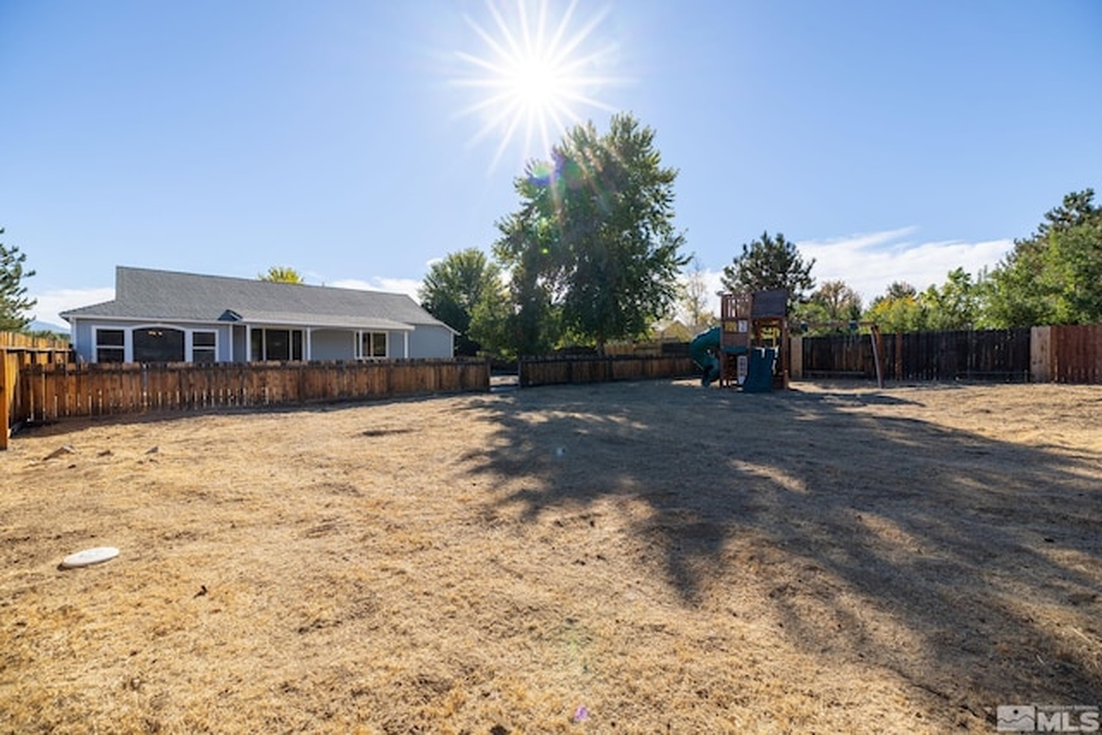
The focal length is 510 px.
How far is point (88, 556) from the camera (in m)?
3.264
